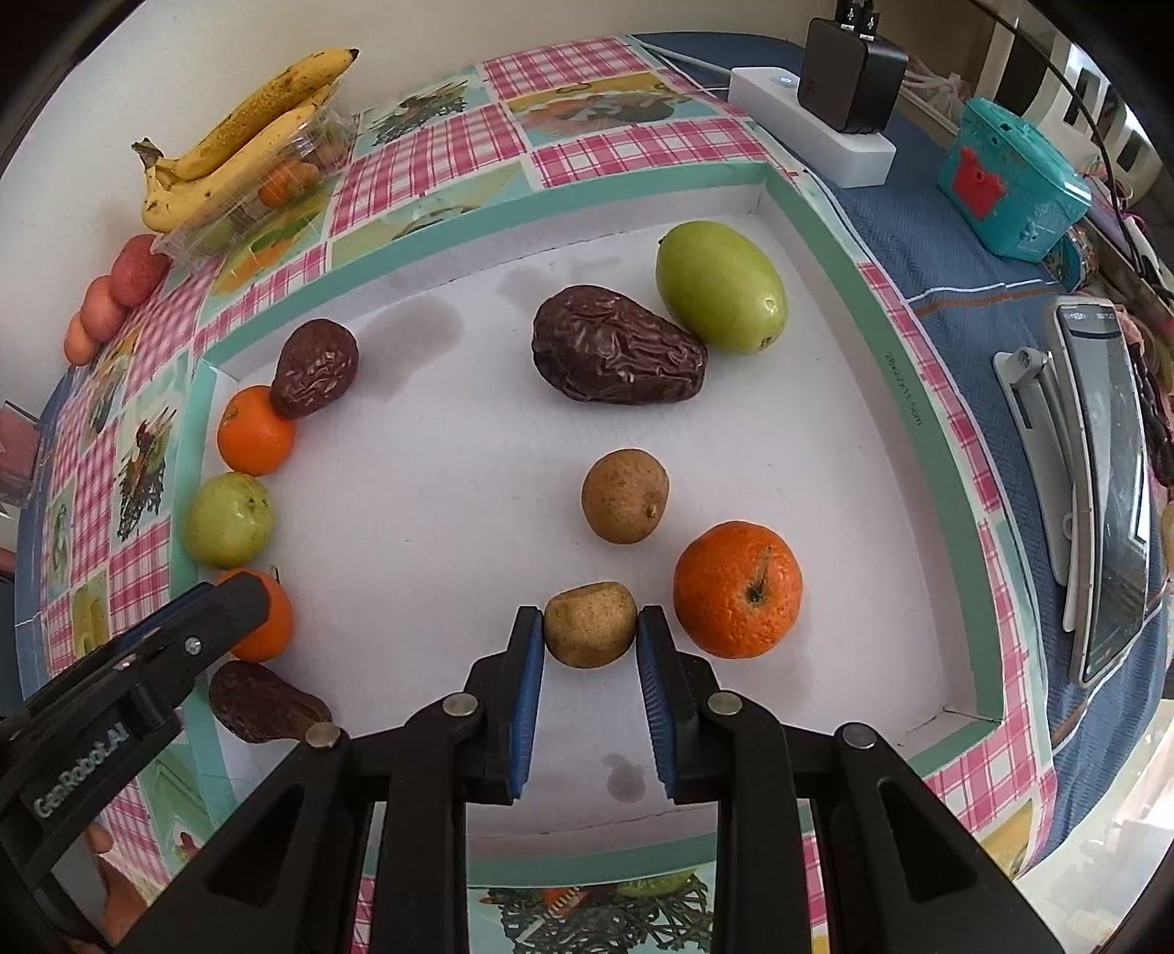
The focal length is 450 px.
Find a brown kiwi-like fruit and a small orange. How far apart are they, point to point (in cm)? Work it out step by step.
Brown kiwi-like fruit: at (625, 488), depth ≈ 11.6 cm
Small orange: at (735, 581), depth ≈ 10.1 cm
Difference in the image plane ≈ 3.4 cm
Depth difference = 11.6 - 10.1 = 1.5 cm
Straight-line distance = √(difference in the image plane² + depth difference²) = √(3.4² + 1.5²) = 3.7 cm
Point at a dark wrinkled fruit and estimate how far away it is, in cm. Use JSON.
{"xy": [596, 346], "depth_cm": 12.1}
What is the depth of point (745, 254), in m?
0.116
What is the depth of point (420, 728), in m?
0.069
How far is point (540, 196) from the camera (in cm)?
14.5
